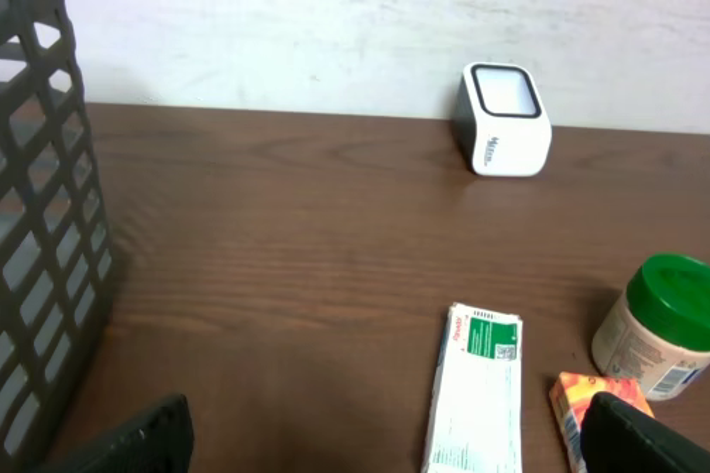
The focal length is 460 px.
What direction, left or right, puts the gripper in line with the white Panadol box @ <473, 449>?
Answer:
Right.
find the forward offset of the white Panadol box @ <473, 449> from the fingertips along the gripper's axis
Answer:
Approx. 11.1 cm.
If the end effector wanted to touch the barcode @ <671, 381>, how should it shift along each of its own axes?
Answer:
18.5 cm to the right, 13.2 cm down, 15.9 cm forward.
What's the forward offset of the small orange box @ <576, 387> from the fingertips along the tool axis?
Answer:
Approx. 15.1 cm.
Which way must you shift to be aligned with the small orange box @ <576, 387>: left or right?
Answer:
Right.
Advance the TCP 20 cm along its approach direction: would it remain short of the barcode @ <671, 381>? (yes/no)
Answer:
No.
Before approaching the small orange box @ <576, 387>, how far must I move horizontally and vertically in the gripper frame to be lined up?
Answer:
11.9 cm to the right, 12.9 cm down.
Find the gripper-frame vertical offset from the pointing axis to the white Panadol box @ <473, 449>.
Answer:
13.8 cm down.
